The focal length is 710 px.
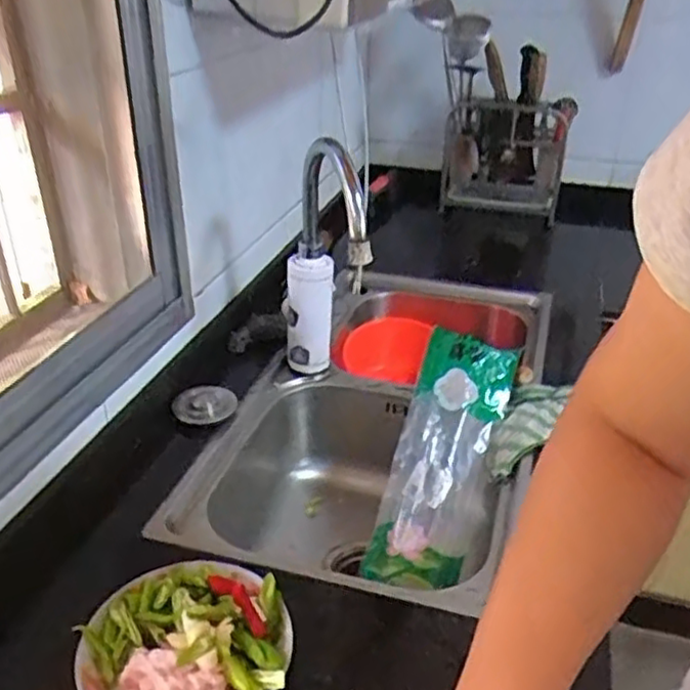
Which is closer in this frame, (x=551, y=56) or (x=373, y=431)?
(x=373, y=431)

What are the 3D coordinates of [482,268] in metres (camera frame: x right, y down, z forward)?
(0.316, -0.175, 1.629)

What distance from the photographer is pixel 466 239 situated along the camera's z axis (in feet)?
5.46

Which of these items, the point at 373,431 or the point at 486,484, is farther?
the point at 373,431

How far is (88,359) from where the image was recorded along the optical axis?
789 millimetres

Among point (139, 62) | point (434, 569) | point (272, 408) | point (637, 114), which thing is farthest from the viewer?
point (637, 114)

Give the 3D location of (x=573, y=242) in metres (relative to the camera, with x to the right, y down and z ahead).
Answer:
(0.522, -0.235, 1.621)

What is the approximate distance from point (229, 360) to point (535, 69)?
34.78 inches

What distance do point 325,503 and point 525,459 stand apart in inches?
13.05

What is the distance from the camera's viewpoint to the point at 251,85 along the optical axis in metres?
1.11

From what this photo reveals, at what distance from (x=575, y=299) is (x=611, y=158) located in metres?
0.33

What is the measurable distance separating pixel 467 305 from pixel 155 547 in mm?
702

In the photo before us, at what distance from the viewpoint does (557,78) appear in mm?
1441

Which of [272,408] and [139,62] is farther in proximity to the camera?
[272,408]

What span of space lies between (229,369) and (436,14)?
0.89 meters

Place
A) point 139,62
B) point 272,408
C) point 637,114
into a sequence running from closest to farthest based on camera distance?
point 139,62 < point 272,408 < point 637,114

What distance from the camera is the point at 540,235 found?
5.239 feet

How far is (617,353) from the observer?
1.365 feet

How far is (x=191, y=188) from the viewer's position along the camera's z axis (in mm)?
959

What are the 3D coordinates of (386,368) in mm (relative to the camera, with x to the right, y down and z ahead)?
(75, 42, 1291)

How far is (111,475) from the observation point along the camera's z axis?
802 mm

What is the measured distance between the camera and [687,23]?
4.820 ft

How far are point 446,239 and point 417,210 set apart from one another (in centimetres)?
9.9
